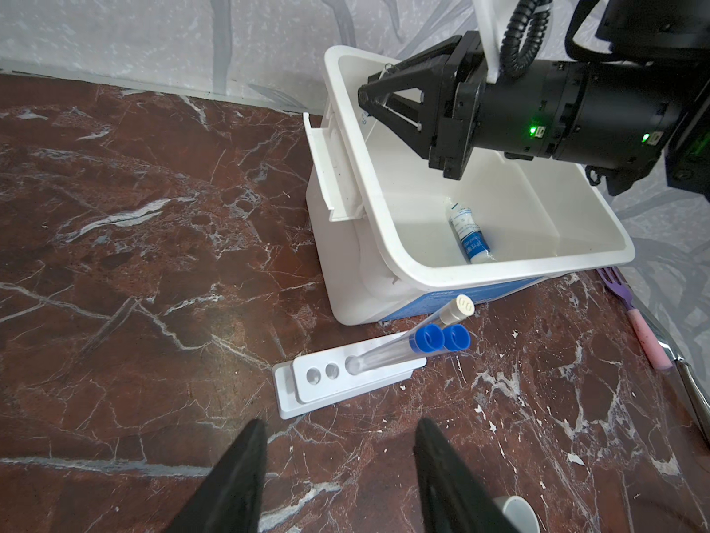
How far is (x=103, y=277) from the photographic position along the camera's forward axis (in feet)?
0.889

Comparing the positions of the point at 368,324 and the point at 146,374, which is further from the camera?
the point at 368,324

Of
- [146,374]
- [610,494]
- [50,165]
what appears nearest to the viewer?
[146,374]

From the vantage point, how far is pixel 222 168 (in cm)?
37.6

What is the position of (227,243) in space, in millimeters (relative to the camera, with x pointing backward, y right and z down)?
(-335, -146, -24)

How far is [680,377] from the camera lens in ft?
1.915

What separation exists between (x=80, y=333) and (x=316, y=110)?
0.459m

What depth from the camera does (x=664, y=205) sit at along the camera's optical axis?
2.153ft

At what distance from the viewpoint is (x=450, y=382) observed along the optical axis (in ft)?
1.238

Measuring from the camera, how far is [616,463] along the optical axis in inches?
17.00

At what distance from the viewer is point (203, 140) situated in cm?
38.3

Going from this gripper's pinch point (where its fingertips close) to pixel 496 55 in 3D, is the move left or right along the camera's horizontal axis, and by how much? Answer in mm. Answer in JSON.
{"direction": "right", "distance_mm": 93}

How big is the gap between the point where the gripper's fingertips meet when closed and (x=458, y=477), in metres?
0.038

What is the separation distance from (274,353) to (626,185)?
31.6 cm

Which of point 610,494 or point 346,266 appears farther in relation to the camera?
point 610,494

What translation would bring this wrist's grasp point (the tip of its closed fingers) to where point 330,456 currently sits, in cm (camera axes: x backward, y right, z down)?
(-19.3, -1.9, 12.0)

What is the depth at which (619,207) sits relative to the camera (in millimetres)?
721

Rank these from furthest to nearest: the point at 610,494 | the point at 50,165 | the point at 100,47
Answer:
the point at 610,494
the point at 100,47
the point at 50,165

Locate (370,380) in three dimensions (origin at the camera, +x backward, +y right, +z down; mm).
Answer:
(-285, 14, 101)

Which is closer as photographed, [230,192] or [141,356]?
[141,356]

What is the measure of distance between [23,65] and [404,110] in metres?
0.454

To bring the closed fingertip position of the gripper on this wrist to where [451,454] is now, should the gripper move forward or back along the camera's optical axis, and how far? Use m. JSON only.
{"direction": "back", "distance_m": 0.017}

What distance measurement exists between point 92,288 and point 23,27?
0.314 metres

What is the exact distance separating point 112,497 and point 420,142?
1.134 ft

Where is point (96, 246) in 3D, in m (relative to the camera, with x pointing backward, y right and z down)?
(-0.280, -0.253, -0.018)

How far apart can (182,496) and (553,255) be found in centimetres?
46.7

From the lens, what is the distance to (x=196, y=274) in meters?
0.308
